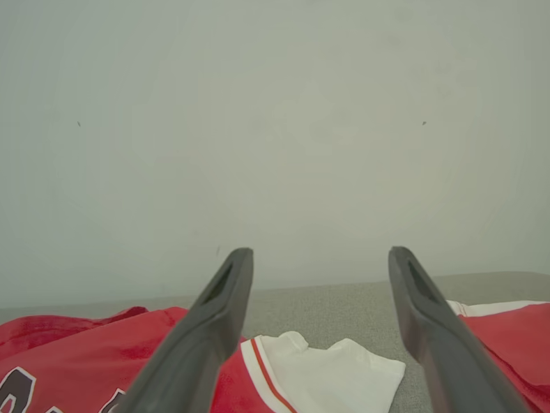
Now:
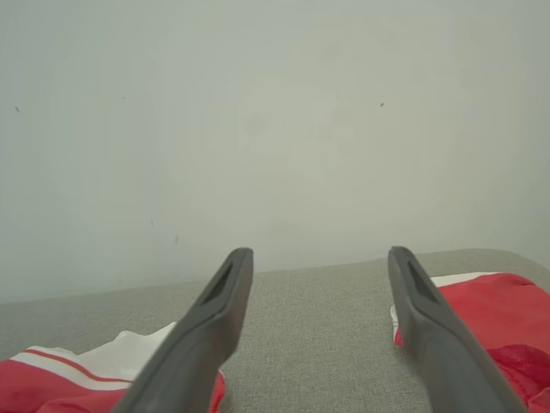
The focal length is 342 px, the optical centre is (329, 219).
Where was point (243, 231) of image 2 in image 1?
[282, 244]
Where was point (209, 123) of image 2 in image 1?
[255, 140]
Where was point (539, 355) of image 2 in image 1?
out of view
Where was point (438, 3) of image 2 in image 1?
[484, 24]
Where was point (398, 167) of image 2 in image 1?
[438, 185]
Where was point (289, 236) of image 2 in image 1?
[326, 251]
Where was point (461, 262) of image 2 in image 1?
[503, 286]
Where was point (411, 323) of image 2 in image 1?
on the gripper
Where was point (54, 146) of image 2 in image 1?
[112, 158]
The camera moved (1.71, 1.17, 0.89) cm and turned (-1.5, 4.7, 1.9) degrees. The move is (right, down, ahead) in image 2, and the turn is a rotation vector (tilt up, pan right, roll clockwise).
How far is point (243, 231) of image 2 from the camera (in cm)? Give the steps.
In image 1: (282, 244)
Lens distortion: small
With the camera's turn undone = (282, 244) rotated by (1.5, -4.7, -1.9) degrees = (254, 237)
Shift in x = 254 - 243 = 11 px
Pixels from centre = 254 - 329 = -75 px
Depth = (focal length * move right - pixels from centre * move ahead) / shift = (342 * 1.71 - (-75) * 0.89) / 11 = (584.82 - (-66.75)) / 11 = 651.57 / 11 = 59.2 cm
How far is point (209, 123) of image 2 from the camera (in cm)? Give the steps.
In image 1: (255, 140)
Lens distortion: small
With the camera's turn undone = (255, 140) rotated by (1.5, -4.7, -1.9) degrees = (222, 132)
Shift in x = 222 - 209 = 13 px
Pixels from centre = 222 - 329 = -107 px
Depth = (focal length * move right - pixels from centre * move ahead) / shift = (342 * 1.71 - (-107) * 0.89) / 13 = (584.82 - (-95.23)) / 13 = 680.05 / 13 = 52.3 cm
